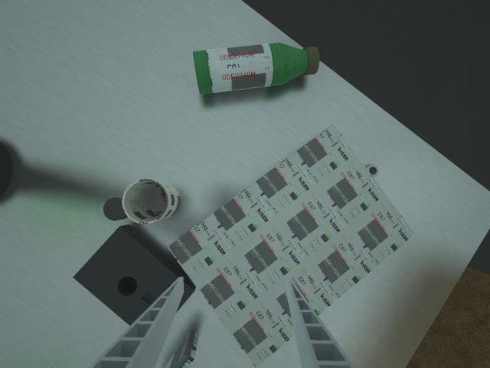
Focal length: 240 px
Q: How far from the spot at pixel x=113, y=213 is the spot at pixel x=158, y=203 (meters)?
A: 0.048 m
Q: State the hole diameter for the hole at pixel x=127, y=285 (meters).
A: 0.020 m
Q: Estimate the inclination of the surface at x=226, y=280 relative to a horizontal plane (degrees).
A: 0°
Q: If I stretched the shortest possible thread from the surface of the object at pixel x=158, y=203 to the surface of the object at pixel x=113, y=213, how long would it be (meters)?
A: 0.019 m
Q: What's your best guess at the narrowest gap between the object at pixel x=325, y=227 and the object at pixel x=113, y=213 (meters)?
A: 0.061 m
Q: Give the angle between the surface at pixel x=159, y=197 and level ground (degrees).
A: 0°
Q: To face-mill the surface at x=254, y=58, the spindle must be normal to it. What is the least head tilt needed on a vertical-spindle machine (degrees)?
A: 6°
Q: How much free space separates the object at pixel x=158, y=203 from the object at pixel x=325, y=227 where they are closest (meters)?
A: 0.026 m
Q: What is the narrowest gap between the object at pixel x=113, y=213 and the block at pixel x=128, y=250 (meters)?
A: 0.008 m
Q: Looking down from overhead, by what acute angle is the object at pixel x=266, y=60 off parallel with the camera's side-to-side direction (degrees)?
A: 9°
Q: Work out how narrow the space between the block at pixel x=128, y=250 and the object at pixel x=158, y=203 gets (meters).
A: 0.027 m
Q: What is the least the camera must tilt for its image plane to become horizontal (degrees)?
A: 6°
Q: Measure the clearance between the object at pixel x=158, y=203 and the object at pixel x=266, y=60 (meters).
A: 0.113 m
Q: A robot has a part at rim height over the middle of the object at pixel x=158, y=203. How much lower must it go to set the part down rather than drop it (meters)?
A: 0.067 m
